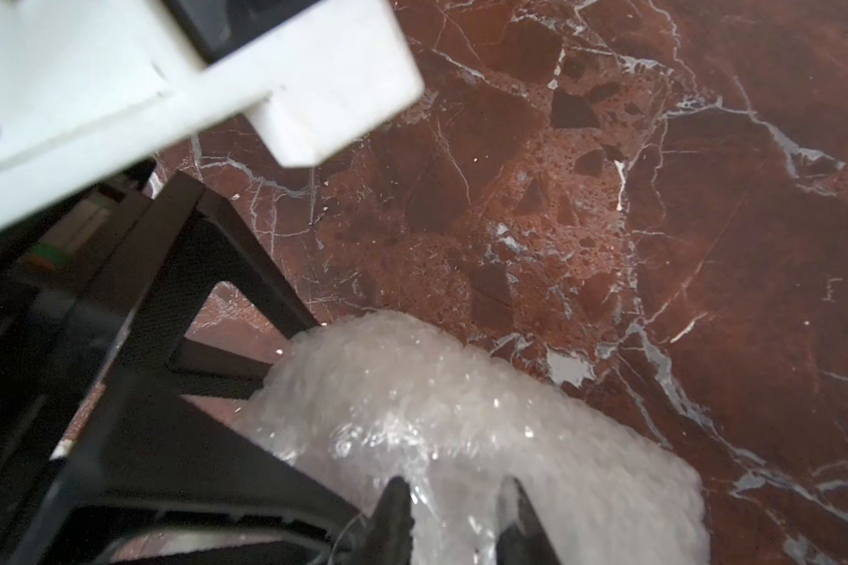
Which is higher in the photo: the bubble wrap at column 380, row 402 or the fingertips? The bubble wrap at column 380, row 402 is higher in the photo.
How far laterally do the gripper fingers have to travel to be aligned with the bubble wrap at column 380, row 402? 0.8 inches left, approximately.
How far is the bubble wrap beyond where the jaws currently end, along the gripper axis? That'd be 1.0 inches.
